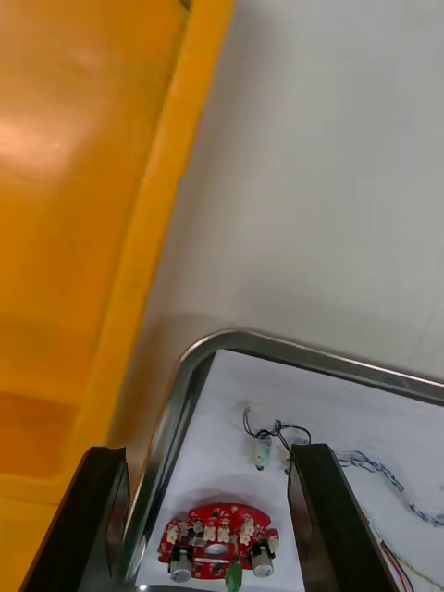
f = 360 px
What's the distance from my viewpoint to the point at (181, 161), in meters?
0.163 m
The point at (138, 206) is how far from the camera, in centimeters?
16.5 cm
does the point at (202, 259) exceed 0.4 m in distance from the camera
no
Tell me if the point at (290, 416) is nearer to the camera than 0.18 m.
no
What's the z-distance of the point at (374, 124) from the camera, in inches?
9.4 in
